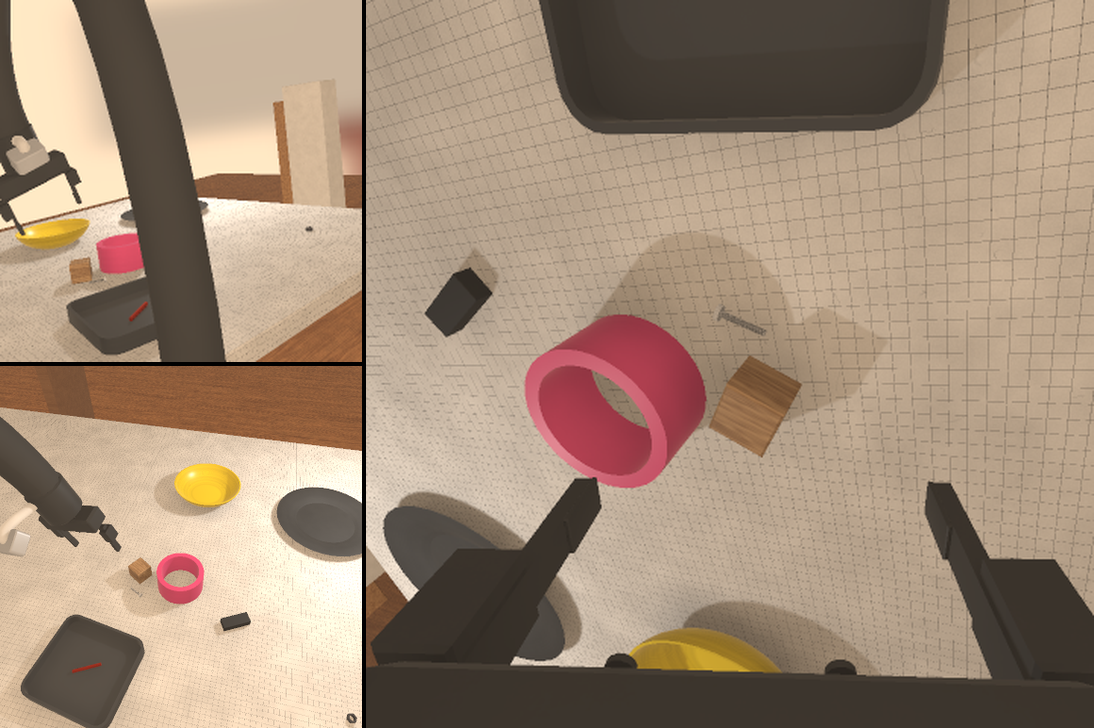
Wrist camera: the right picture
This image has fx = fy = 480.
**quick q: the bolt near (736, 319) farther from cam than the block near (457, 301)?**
no

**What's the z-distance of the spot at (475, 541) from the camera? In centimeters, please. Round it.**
About 51 cm from the camera.

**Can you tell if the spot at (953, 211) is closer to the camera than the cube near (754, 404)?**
yes

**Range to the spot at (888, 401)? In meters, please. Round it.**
About 0.25 m.

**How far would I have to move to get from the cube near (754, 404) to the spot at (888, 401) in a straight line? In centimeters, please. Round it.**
7 cm or so.

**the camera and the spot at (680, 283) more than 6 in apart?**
yes

